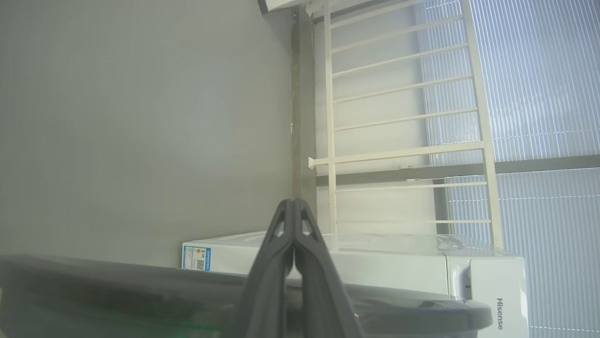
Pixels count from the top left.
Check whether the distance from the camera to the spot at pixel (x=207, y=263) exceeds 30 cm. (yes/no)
yes
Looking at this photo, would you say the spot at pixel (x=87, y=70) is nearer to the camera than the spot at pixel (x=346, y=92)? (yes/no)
yes
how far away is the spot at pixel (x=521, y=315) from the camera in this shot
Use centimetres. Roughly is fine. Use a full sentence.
From the viewpoint of this photo, the spot at pixel (x=521, y=315) is 34 cm away.
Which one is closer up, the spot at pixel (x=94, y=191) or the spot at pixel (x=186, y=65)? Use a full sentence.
Of the two, the spot at pixel (x=94, y=191) and the spot at pixel (x=186, y=65), the one nearest the camera is the spot at pixel (x=94, y=191).
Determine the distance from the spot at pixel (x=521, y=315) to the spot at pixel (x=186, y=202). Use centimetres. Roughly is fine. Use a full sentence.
A string stretched from the spot at pixel (x=521, y=315) to the spot at pixel (x=186, y=202) would measure 80 cm.
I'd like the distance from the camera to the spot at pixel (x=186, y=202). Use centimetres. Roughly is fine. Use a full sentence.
The spot at pixel (x=186, y=202) is at a depth of 71 cm.
